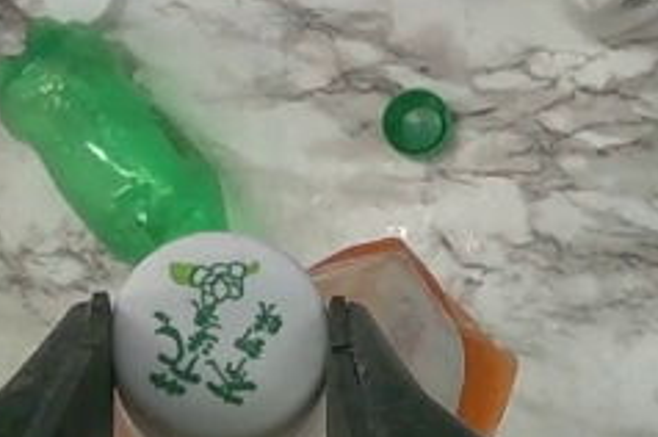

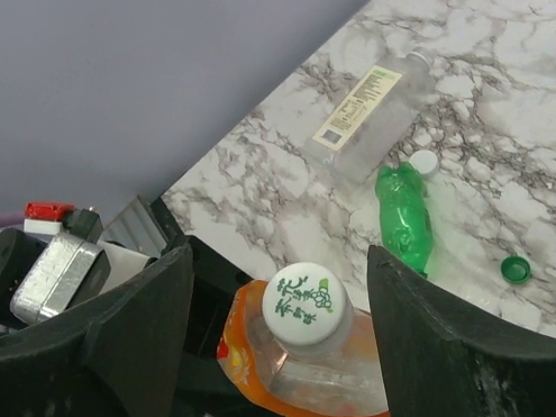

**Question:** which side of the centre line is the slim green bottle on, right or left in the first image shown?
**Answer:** Left.

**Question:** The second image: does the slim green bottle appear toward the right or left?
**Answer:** Right.

